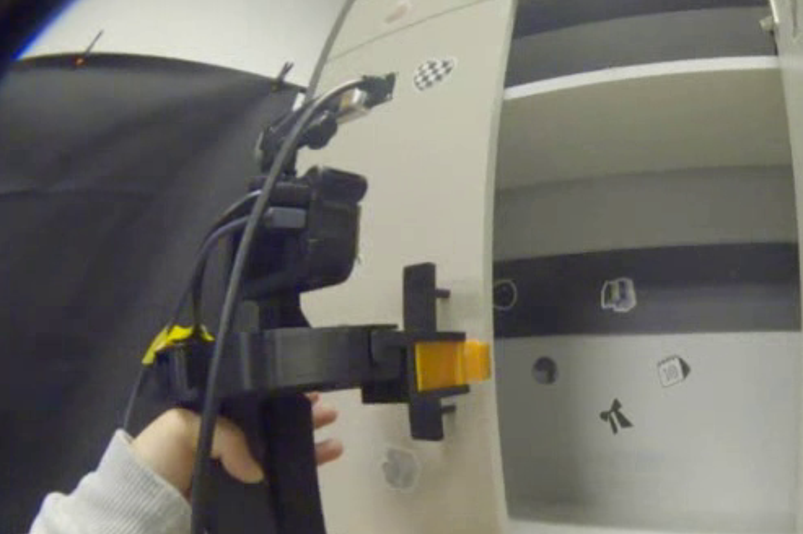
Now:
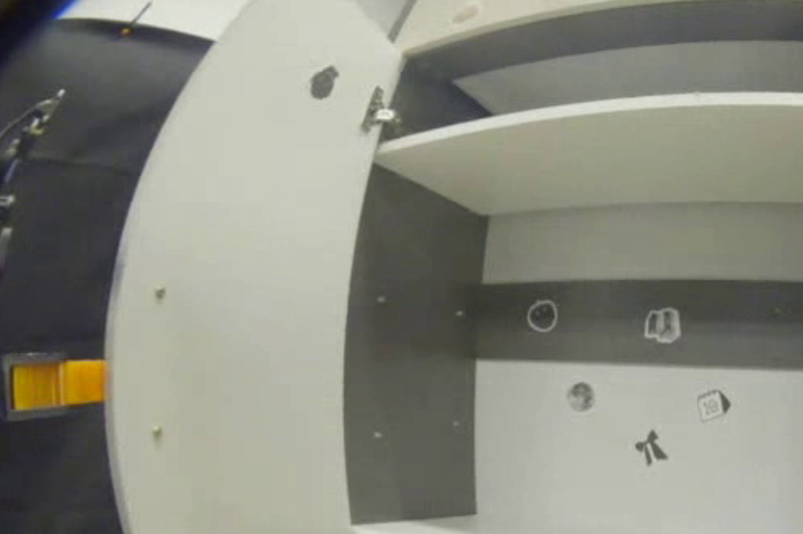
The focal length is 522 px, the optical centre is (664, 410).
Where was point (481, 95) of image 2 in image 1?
hidden
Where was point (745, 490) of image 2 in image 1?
[710, 455]
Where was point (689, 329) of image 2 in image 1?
[647, 297]
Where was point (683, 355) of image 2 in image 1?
[641, 323]
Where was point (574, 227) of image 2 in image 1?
[526, 205]
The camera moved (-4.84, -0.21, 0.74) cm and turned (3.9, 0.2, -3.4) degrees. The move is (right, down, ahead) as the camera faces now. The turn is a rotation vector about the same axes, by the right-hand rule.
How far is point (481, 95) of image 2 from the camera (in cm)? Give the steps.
Same point in image 1: hidden, so can't triangulate
Depth by eye ≈ 52.0 cm
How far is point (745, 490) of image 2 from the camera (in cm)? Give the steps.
Same point in image 1: (710, 455)
Lens distortion: too large to triangulate
Depth by eye ≈ 61.3 cm
